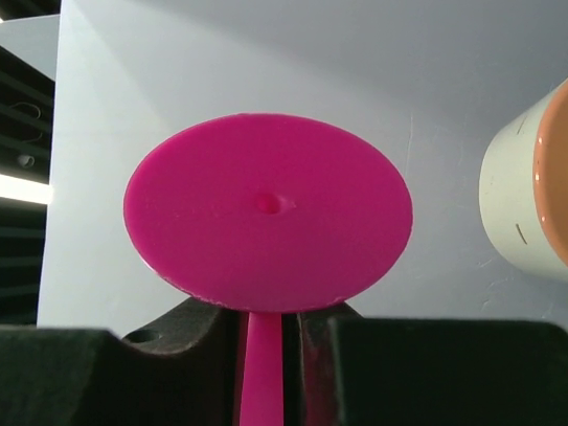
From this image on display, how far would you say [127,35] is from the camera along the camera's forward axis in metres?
0.723

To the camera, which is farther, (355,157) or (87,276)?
(87,276)

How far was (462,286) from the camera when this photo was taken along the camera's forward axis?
2.028ft

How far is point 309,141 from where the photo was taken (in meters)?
0.125

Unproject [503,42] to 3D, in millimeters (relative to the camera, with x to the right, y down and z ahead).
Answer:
(346, -269, 637)

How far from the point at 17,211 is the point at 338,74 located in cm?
255.7

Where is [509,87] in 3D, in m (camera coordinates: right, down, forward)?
(0.352, -0.195, 0.630)

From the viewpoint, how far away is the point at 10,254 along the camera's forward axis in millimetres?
2554

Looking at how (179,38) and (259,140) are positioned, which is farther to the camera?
(179,38)

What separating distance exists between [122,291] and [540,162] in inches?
24.39

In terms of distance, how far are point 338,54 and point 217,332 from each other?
2.172ft

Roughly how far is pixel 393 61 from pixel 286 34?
7.22 inches

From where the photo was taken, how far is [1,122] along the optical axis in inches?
95.56

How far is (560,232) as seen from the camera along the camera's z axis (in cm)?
35.5

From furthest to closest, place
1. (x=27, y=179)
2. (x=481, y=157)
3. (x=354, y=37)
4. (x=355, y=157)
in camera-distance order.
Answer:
(x=27, y=179)
(x=354, y=37)
(x=481, y=157)
(x=355, y=157)

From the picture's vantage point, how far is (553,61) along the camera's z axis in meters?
0.624

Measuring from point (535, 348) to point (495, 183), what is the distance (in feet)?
1.598

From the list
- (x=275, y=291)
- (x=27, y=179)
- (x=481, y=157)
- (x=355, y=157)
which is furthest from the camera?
(x=27, y=179)

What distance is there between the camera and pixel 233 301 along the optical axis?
0.304 ft

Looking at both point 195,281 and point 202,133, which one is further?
point 202,133

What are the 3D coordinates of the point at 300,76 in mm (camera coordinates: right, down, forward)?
(28, -223, 675)

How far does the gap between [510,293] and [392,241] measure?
1.997ft

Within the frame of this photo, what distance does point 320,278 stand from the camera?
0.094 m
